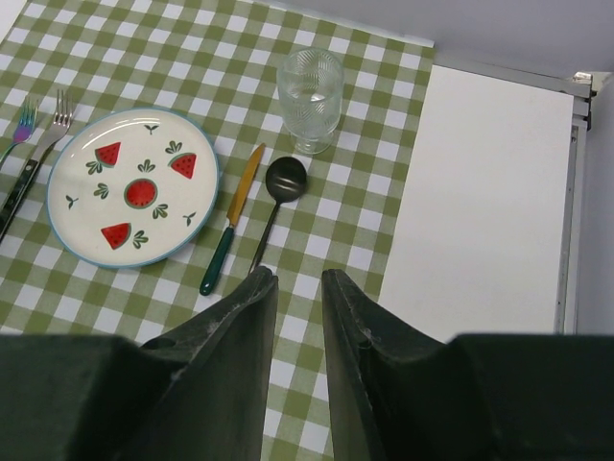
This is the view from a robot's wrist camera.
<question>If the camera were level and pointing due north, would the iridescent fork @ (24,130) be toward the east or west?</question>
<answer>West</answer>
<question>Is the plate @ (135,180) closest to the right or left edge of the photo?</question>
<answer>Left</answer>
